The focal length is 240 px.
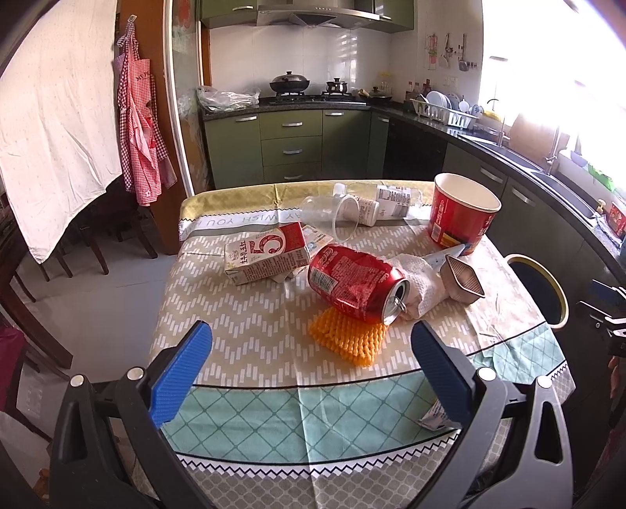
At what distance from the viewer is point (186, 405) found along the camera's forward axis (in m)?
0.194

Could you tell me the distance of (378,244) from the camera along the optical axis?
1.299ft

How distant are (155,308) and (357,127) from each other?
6.167 ft

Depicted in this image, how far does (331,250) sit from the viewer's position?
0.285 metres

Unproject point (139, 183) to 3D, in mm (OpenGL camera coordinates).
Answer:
(-858, 369, -946)

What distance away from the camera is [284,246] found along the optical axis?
31.0cm

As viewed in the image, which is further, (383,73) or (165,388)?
(383,73)

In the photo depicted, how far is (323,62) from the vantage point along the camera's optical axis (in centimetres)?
167.6

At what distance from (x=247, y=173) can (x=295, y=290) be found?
1.679 metres

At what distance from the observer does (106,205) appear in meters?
1.064

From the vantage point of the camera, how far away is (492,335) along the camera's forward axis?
249mm

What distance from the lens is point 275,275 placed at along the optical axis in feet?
1.080

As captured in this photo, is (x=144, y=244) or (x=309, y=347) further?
(x=144, y=244)

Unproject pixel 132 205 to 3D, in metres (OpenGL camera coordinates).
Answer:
(-1.062, 0.303, -1.128)

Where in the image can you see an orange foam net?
(346,337)

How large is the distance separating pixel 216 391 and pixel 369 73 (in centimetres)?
257.9

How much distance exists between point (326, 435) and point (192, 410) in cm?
13.9

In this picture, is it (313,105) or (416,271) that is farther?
(313,105)
